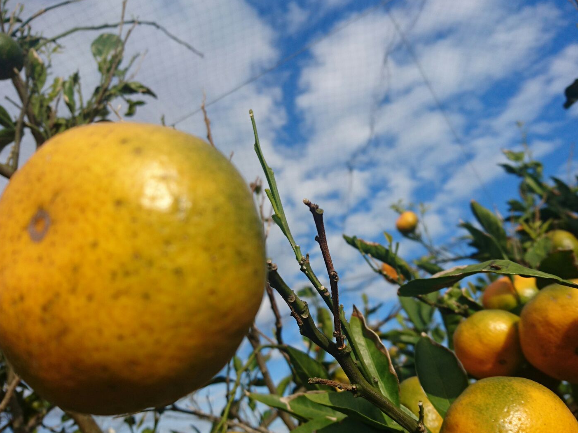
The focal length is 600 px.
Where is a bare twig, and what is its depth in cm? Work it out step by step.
Position in the image: (330, 268)
Opposite edges: (309, 199), (342, 348)
Size in the image = √((342 - 309)² + (348 - 199)²) = 153 px
Actual size ≈ 6.1 cm
Distance = focal length × actual size / size in the image = 600 × 6.1 / 153 = 23.9 cm
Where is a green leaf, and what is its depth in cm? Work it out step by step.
Position in the image: (466, 271)
Opposite edges: (399, 289), (559, 277)
Size in the image = √((559 - 399)² + (289 - 277)²) = 160 px
Actual size ≈ 8.0 cm
Distance = focal length × actual size / size in the image = 600 × 8.0 / 160 = 30.0 cm
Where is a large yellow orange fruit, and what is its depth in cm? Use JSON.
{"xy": [576, 333], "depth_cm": 32.3}
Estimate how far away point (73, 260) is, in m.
0.195
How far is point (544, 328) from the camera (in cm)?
33.3
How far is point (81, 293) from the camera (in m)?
0.194
